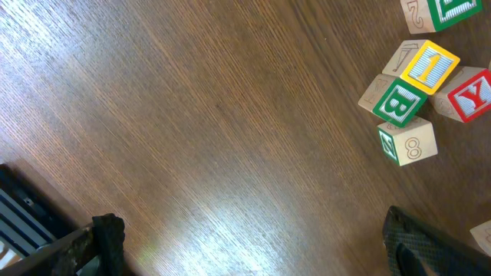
Measuring the green block seen at 403,99's sideways offset from the gripper along the camera's right-to-left axis, is it negative or positive?
A) negative
B) positive
A

Does a band rising from the image's bottom edge touch the pale wooden block seen at 408,142 before it touches the green block seen at 403,99?
A) yes
B) no
A

Should someone push the green block seen at 403,99 leftward, as the camera sees it, to bring it within the gripper's reach?
A) yes
B) no
A

With y measured upward from the image's bottom edge, is the y of the yellow block seen at 432,65 greater than the y of the pale wooden block seen at 408,142?
A) no
B) yes
B

